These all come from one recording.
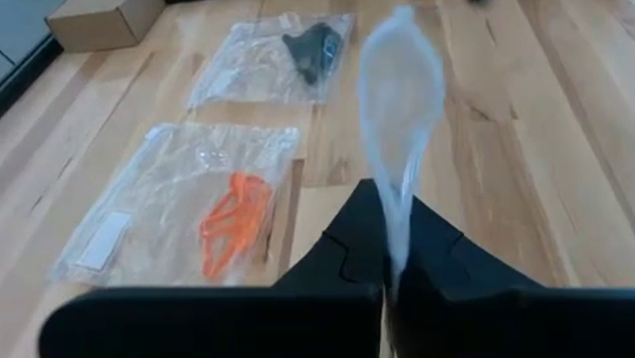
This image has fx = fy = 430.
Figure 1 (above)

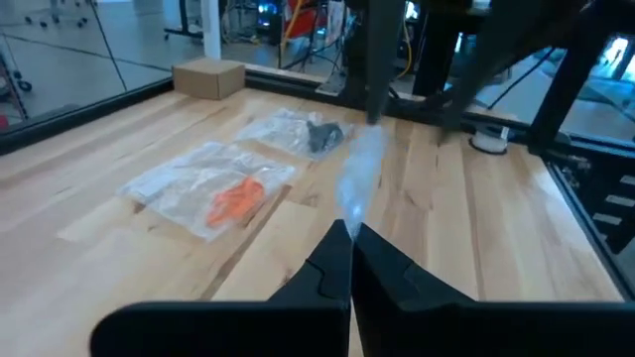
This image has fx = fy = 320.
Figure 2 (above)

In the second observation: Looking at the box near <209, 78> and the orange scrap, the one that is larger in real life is the box.
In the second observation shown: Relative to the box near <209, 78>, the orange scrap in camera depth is closer.
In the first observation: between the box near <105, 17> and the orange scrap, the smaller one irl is the orange scrap.
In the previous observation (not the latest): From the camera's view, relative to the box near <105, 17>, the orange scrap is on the right.
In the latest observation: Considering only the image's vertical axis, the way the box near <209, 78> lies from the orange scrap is up.
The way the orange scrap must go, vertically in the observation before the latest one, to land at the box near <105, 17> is up.
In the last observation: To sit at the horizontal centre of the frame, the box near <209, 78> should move right.
